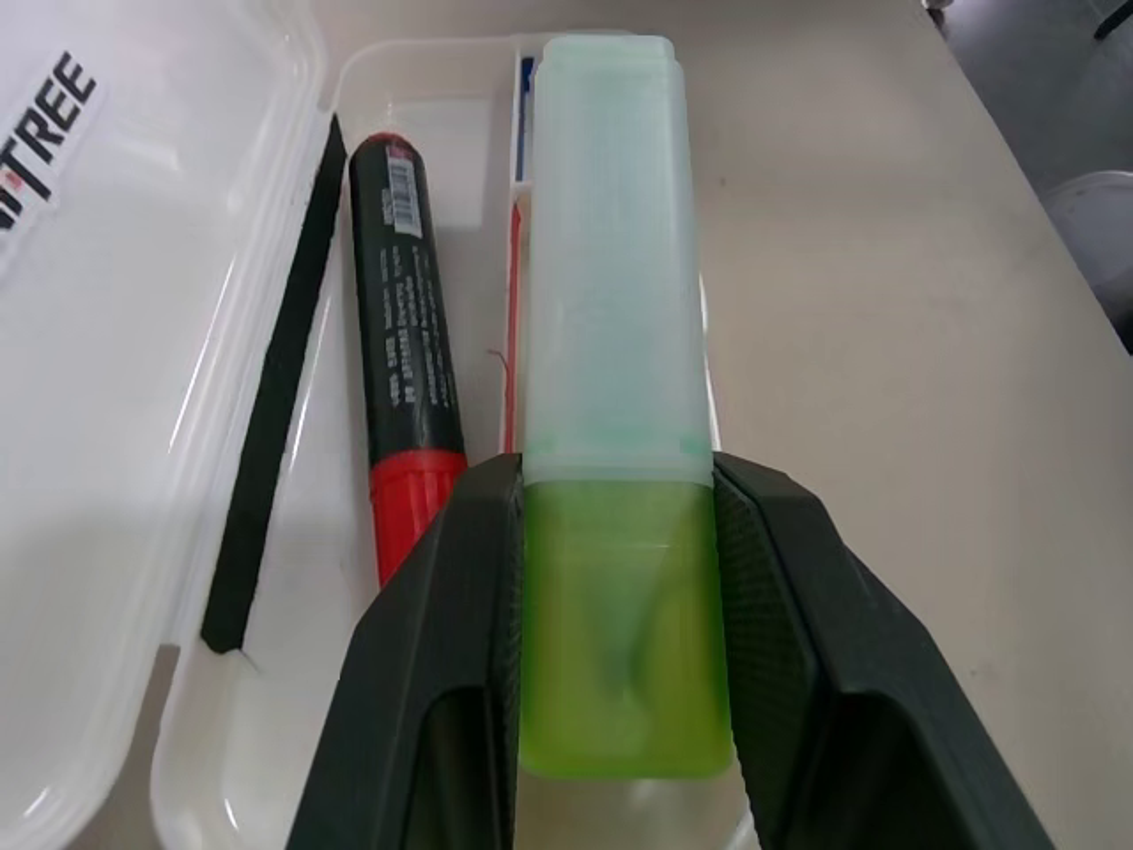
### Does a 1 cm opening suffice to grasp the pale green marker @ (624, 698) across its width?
no

